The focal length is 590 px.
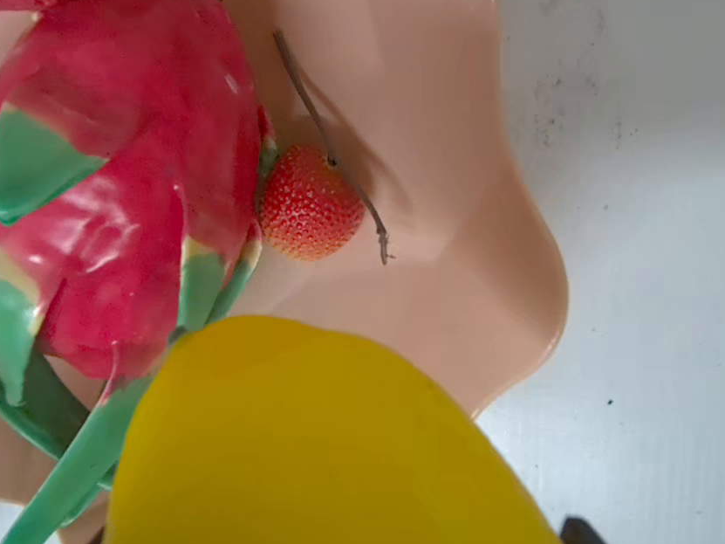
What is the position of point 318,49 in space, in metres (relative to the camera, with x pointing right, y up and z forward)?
(-0.017, 0.079, 0.215)

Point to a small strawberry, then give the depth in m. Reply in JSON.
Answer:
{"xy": [305, 205], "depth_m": 0.203}

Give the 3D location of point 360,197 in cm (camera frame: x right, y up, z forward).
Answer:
(-0.1, 2.6, 21.7)

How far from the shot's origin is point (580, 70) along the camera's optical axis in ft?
0.73

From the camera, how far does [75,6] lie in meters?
0.17

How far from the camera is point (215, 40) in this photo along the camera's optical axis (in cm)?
18.6

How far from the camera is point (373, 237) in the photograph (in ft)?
0.76

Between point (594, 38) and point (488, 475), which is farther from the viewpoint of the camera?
point (594, 38)

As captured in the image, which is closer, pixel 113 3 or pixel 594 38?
pixel 113 3

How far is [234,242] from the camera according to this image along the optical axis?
0.19 m

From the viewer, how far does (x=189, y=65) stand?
6.91 inches

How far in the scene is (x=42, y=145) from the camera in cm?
14.9

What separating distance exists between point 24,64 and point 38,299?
64mm

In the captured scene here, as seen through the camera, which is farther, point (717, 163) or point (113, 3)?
point (717, 163)

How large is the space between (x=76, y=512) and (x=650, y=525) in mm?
212

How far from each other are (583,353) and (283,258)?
12.4cm

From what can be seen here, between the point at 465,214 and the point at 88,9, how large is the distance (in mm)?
143

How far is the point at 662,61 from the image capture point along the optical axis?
22.0 cm
